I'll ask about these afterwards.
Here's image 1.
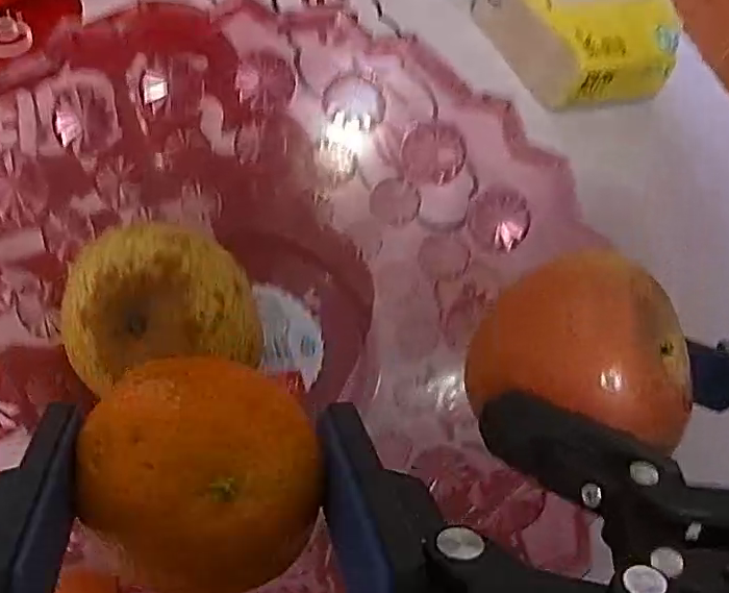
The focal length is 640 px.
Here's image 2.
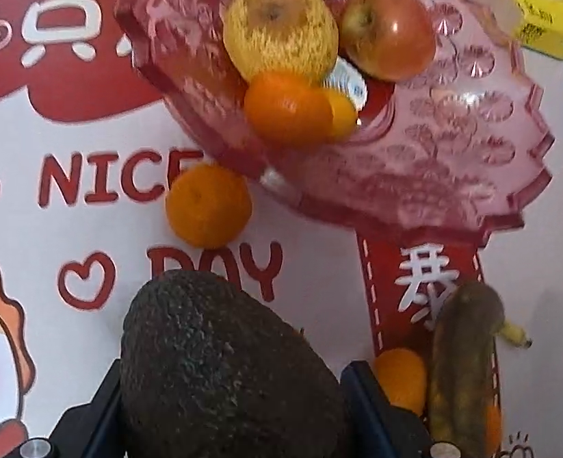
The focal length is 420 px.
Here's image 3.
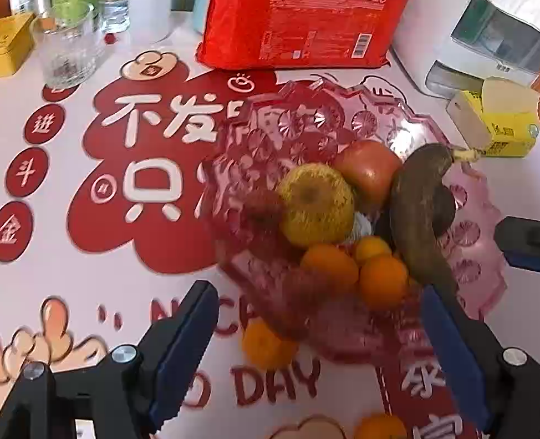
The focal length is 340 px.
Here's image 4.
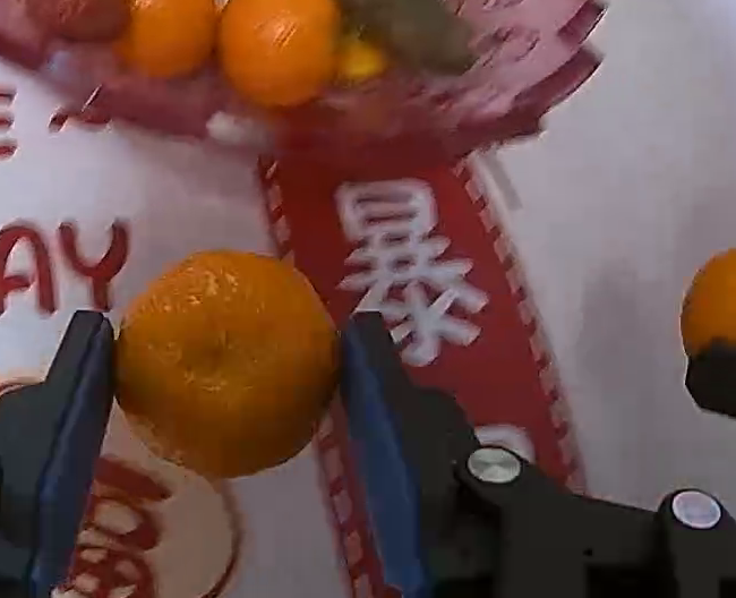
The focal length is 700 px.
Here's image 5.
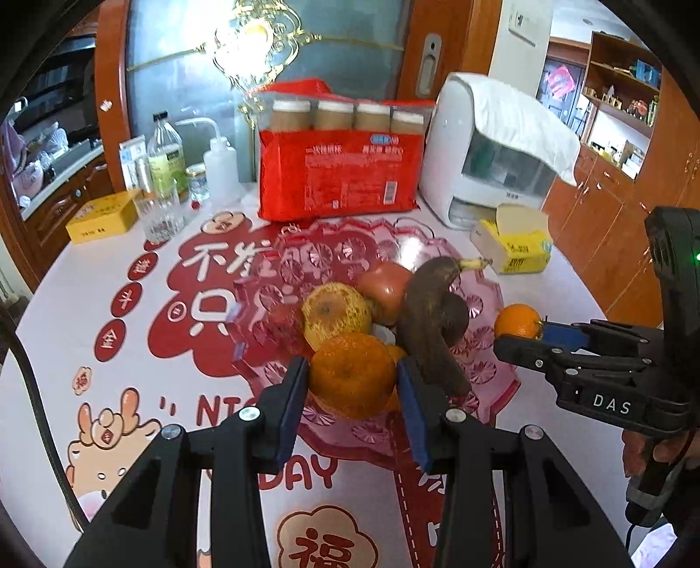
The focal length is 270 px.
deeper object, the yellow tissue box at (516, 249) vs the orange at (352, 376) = yellow tissue box
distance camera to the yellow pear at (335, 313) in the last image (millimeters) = 234
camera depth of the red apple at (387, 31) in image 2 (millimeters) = 245
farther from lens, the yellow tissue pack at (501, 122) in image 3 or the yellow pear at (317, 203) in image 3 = yellow tissue pack
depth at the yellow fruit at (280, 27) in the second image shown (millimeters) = 208
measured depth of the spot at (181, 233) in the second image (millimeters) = 195
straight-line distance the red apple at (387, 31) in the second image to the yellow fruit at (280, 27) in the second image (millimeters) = 81
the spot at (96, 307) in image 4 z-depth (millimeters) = 199
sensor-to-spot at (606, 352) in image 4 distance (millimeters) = 266
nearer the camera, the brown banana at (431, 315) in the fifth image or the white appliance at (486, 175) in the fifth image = brown banana
